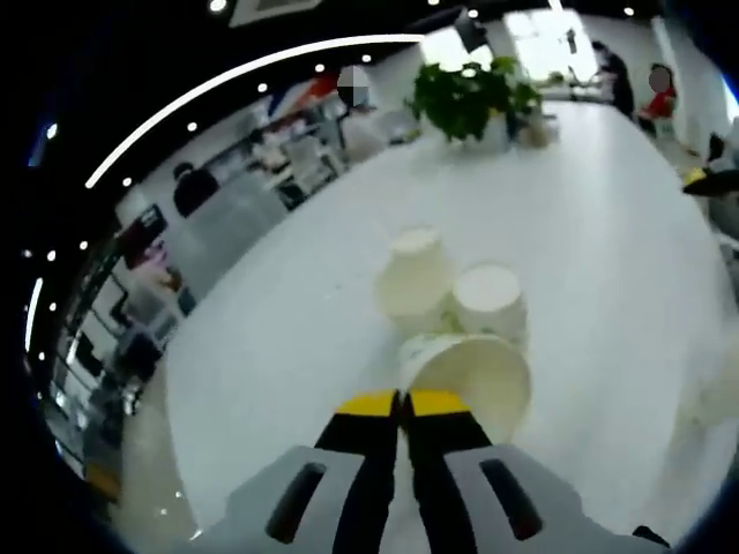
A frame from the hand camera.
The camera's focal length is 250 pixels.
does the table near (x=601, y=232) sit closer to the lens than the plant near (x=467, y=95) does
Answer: yes
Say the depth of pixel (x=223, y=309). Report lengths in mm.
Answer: Somewhere near 526 mm.
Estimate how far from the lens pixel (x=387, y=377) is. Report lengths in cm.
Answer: Pixel (x=387, y=377) sits about 24.2 cm away.
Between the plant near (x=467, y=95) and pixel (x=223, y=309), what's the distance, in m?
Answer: They're about 0.816 m apart.
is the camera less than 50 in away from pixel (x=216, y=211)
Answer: yes
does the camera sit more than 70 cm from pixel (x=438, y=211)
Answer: no
